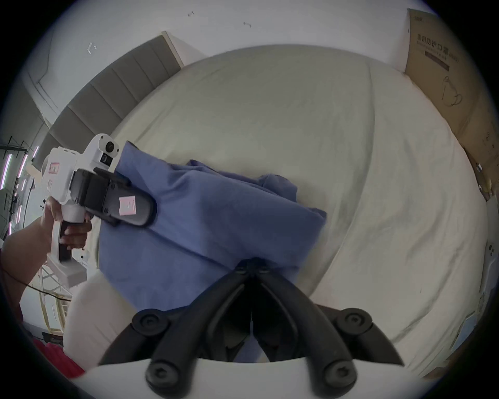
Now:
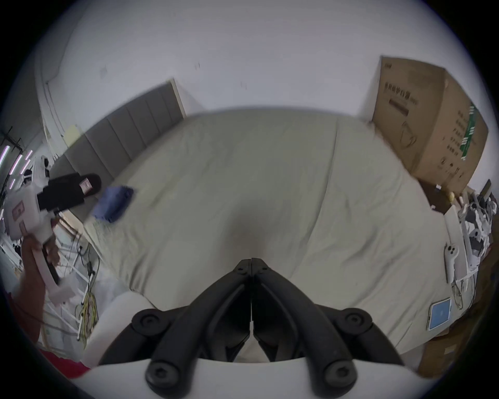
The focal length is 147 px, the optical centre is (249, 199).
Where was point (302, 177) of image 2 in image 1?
[332, 97]
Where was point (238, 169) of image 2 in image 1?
[229, 93]
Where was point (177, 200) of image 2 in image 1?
[145, 145]
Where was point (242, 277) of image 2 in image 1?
on the gripper
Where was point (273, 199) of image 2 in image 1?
[281, 122]
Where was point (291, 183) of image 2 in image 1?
[314, 102]
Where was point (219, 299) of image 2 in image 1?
on the gripper
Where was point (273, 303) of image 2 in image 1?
on the gripper
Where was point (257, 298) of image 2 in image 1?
on the gripper
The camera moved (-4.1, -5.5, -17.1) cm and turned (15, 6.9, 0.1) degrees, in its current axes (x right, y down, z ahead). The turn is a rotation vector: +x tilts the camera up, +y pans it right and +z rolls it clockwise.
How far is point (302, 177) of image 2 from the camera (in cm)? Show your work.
Match in image 1: (332, 97)
Lens distortion: too large to triangulate
Depth by eye ≈ 42.1 cm
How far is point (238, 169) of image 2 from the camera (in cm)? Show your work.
Match in image 1: (229, 93)
Lens distortion: too large to triangulate
Depth by eye ≈ 48.3 cm
